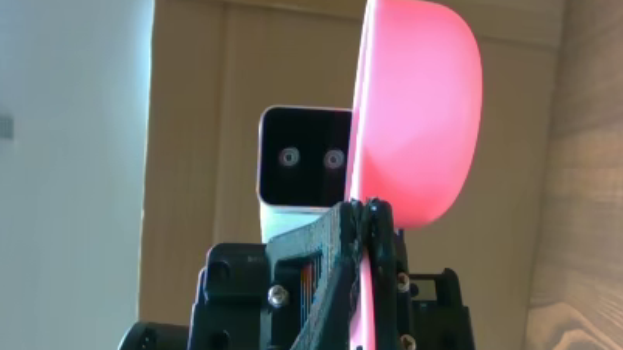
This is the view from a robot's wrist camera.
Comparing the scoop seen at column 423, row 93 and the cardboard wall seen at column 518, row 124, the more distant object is the cardboard wall.
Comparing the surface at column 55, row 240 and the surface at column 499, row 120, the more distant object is the surface at column 55, row 240.
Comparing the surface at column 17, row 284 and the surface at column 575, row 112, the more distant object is the surface at column 17, row 284.
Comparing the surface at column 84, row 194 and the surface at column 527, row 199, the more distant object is the surface at column 84, row 194.
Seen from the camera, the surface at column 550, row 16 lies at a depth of 0.872 m.
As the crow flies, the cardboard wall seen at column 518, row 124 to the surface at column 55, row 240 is 1.652 m.
